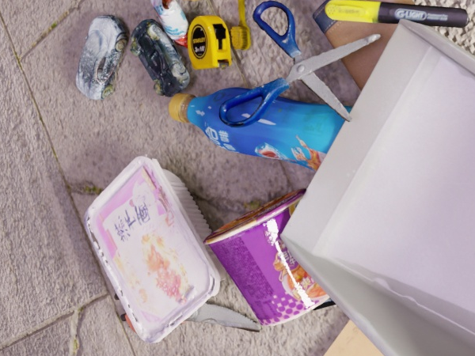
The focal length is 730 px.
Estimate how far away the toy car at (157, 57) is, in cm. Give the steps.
Endpoints: (139, 23), (181, 92)
Physical size ≈ 8.8 cm
Size in the image = √((181 − 139)² + (92 − 23)²) = 81 px
Distance = focal length × physical size ÷ size in the image = 730 × 8.8 ÷ 81 = 79.3 cm
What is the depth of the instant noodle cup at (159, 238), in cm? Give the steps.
Endpoints: (118, 174), (189, 317)
Physical size ≈ 17.6 cm
Size in the image = √((189 − 118)² + (317 − 174)²) = 160 px
Distance = focal length × physical size ÷ size in the image = 730 × 17.6 ÷ 160 = 80.3 cm
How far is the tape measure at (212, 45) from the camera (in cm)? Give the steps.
Endpoints: (209, 15), (209, 68)
Physical size ≈ 5.5 cm
Size in the image = 68 − 15 = 53 px
Distance = focal length × physical size ÷ size in the image = 730 × 5.5 ÷ 53 = 75.8 cm
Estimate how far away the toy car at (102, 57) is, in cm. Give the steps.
Endpoints: (115, 15), (88, 98)
Physical size ≈ 10.2 cm
Size in the image = √((115 − 88)² + (98 − 15)²) = 87 px
Distance = focal length × physical size ÷ size in the image = 730 × 10.2 ÷ 87 = 85.6 cm
